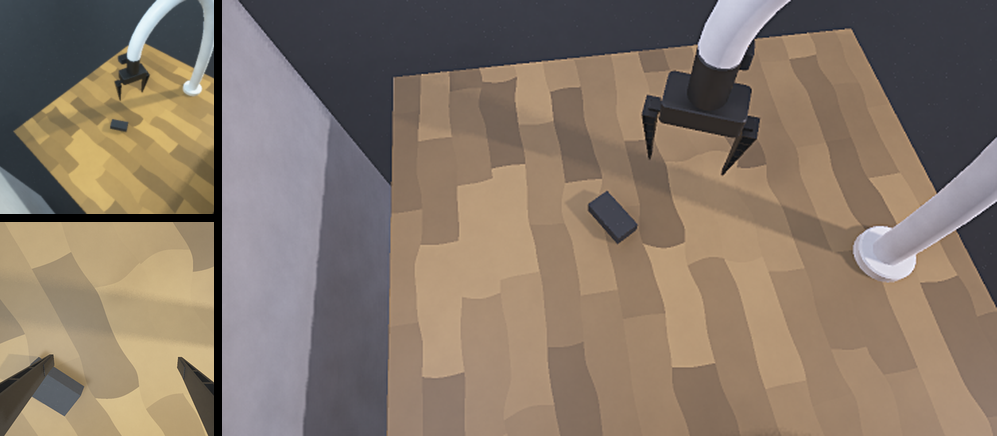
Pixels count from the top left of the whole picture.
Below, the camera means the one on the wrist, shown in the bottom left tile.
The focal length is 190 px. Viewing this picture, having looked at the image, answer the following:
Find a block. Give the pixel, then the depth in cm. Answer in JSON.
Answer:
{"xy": [58, 391], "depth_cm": 25.8}

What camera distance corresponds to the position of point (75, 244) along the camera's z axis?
9.30 inches

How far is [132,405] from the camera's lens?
0.283m

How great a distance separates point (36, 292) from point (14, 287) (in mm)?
27

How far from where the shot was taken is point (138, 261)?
9.21 inches

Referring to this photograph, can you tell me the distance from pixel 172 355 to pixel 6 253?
0.253m

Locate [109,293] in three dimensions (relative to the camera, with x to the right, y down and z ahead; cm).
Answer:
(0.4, -4.6, 24.6)

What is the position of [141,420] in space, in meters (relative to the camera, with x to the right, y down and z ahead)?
(0.053, 0.142, 0.288)

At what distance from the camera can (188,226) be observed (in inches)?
8.63

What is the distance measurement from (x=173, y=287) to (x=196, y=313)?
48 mm

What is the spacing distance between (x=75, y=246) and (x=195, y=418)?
0.300m

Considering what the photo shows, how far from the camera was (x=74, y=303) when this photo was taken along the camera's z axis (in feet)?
0.831

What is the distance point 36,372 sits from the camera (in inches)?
5.48

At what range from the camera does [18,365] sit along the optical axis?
11.08 inches

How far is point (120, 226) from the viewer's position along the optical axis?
0.743 feet
